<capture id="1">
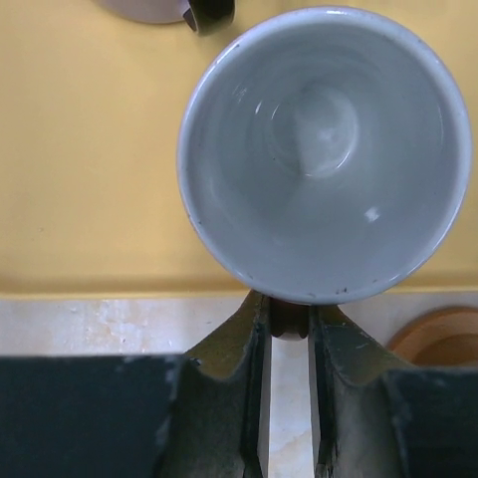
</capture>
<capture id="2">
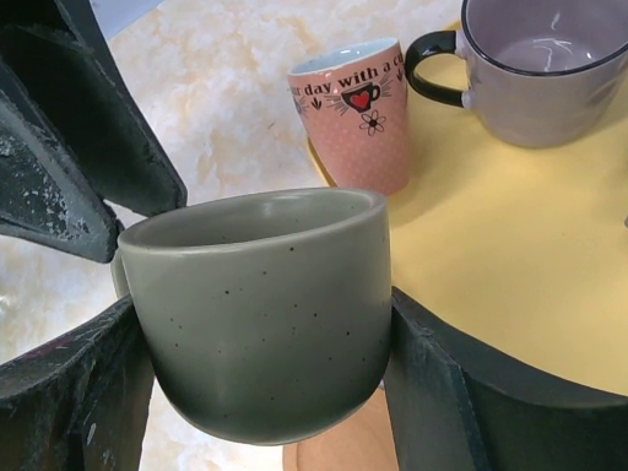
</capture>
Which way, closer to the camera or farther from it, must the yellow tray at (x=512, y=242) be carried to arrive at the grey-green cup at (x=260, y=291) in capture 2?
closer

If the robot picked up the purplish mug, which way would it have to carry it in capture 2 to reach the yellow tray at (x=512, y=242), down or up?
down

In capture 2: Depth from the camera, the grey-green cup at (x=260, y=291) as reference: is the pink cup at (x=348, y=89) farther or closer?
farther

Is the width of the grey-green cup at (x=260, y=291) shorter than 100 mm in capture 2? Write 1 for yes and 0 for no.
1

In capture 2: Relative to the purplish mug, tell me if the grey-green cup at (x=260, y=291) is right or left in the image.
left

